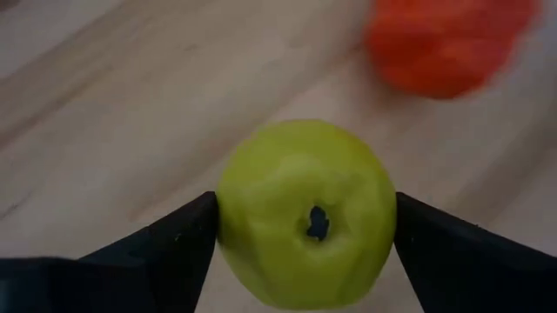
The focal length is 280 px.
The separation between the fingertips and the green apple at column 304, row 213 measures one inch.
